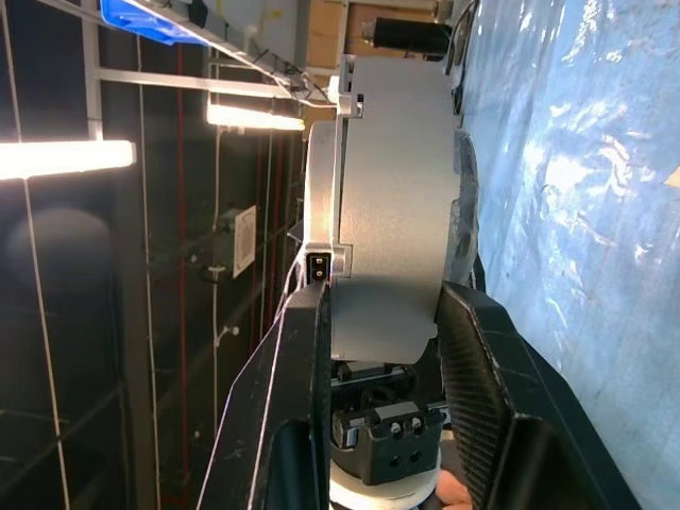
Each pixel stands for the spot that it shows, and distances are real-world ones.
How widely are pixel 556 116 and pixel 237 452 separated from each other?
0.329 meters

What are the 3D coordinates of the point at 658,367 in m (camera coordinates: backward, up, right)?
(-0.165, -0.044, 0.128)

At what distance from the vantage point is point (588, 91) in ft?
0.858

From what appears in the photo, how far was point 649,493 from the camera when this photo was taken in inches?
6.28

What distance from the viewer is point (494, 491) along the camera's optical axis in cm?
6.6

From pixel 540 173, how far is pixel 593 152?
7.8 centimetres

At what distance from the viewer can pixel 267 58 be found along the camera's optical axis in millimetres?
831

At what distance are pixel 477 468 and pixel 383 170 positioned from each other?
6.0 cm

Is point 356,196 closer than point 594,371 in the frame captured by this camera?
Yes

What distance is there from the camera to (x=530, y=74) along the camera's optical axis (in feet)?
1.249

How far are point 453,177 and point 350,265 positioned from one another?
29mm

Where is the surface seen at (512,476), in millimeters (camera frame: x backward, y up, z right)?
(-64, -34, 27)

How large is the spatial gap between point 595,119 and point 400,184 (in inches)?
8.63

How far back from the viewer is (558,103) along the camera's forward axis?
30.6 centimetres

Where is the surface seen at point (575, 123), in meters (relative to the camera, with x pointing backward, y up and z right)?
(-0.273, 0.087, 0.157)

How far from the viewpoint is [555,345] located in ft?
0.832

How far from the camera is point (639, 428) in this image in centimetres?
17.0

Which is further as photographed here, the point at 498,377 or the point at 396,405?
the point at 396,405

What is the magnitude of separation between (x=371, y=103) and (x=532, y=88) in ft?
1.096

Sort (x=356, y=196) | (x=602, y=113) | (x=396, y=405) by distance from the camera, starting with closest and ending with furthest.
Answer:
(x=356, y=196), (x=396, y=405), (x=602, y=113)

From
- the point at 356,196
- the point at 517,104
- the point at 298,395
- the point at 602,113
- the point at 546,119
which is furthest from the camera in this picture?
the point at 517,104

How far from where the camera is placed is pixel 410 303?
0.314 feet

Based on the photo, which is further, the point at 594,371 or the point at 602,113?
the point at 602,113
